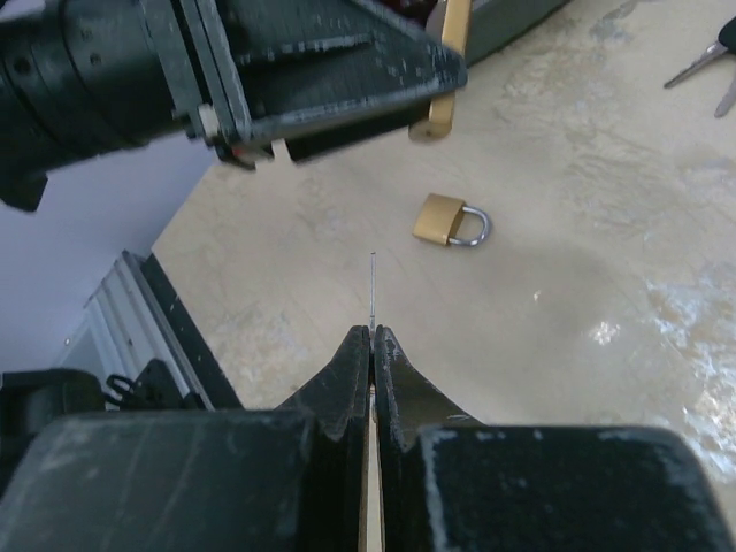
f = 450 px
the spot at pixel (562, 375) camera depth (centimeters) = 27.1
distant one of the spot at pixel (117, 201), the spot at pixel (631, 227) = spot at pixel (117, 201)
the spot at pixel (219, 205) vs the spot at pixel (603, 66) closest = spot at pixel (603, 66)
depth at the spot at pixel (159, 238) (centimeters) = 57.1
